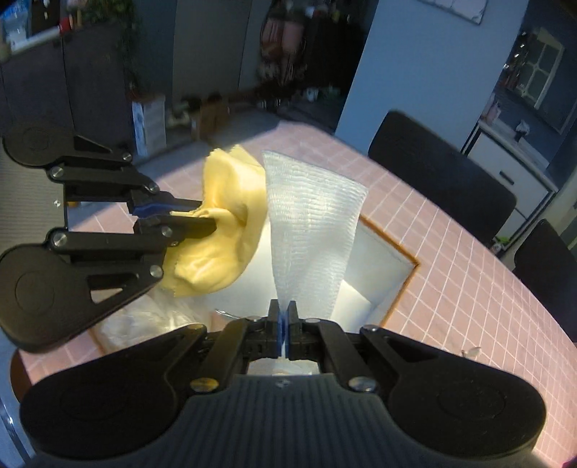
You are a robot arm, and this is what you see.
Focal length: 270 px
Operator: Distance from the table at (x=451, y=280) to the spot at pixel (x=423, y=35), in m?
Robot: 1.471 metres.
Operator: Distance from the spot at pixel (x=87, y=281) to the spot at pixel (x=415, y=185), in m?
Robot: 0.624 metres.
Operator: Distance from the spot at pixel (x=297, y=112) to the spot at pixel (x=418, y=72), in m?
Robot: 1.185 metres.
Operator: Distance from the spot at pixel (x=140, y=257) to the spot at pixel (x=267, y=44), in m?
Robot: 2.501 metres.
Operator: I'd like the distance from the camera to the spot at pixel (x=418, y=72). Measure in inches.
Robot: 47.0 inches.
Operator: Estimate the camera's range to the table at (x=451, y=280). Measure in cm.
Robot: 39.3 centimetres.
